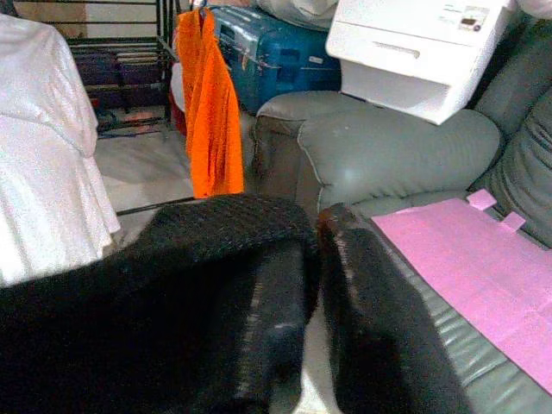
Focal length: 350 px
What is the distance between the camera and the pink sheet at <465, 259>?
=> 67.9 centimetres
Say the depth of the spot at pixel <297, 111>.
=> 85.1 centimetres
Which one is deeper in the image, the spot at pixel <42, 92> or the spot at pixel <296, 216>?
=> The spot at pixel <42, 92>
